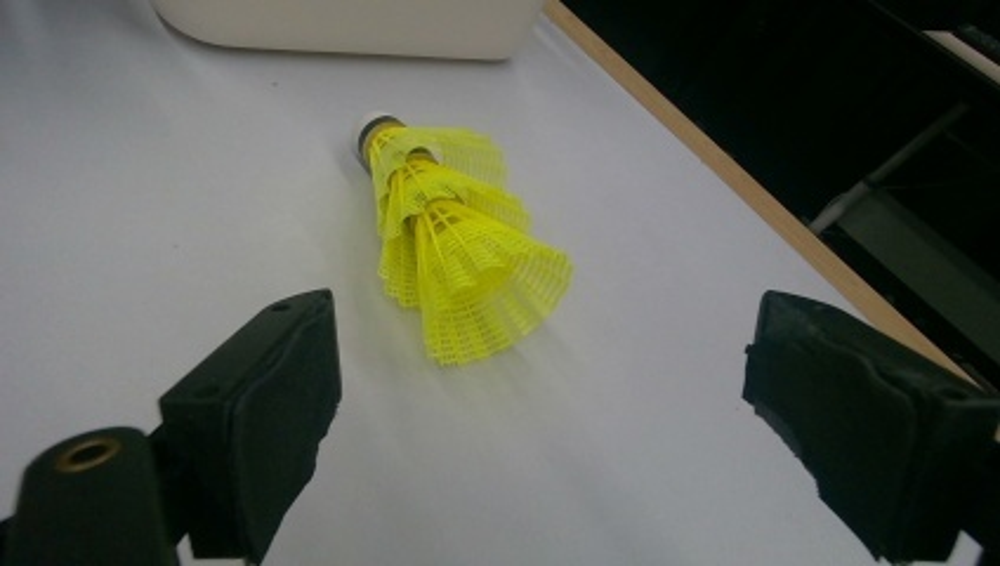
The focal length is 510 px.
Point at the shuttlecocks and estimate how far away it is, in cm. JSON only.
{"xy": [456, 253], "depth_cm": 18.5}
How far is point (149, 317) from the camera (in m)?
0.175
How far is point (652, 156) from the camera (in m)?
0.386
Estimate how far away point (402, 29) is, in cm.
31.3
